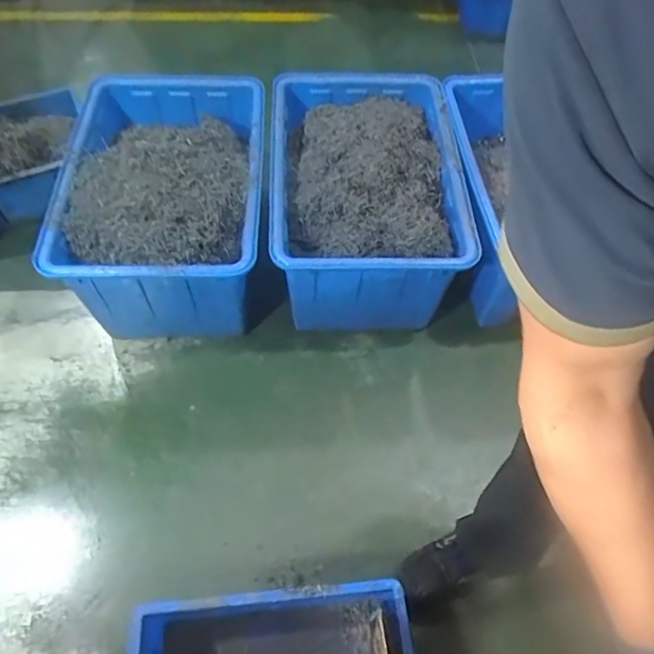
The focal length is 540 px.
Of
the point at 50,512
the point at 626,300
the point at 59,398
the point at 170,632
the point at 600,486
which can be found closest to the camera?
the point at 626,300

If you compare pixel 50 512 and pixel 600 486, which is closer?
pixel 600 486

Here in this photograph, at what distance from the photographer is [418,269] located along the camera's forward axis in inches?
45.68

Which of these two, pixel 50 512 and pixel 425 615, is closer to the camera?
pixel 425 615

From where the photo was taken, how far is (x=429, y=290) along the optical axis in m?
1.240

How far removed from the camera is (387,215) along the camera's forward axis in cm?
121.1

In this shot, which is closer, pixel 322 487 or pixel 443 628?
pixel 443 628

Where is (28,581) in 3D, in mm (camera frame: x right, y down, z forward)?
(-622, 531, 1118)

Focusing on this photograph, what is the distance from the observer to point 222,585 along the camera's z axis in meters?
1.122

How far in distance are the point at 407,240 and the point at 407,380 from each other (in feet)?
1.314

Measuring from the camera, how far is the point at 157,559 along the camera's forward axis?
1.133 metres

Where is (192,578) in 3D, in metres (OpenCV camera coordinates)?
(-0.282, 0.526, 1.123)

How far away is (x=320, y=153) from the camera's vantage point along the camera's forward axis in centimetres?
131.7

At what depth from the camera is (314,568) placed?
114.1 centimetres

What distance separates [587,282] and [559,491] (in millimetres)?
180

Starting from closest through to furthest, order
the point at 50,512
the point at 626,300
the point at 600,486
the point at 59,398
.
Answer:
the point at 626,300 → the point at 600,486 → the point at 50,512 → the point at 59,398

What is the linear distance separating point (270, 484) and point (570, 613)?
2.179 ft

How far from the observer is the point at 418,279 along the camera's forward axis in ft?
3.930

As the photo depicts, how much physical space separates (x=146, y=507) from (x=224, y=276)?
1.765ft

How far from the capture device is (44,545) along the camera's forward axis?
115.9cm

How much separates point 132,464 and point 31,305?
1.810 feet

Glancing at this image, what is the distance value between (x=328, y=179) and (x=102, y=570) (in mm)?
993

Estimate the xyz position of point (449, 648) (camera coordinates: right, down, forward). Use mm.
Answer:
(239, 627, 1047)
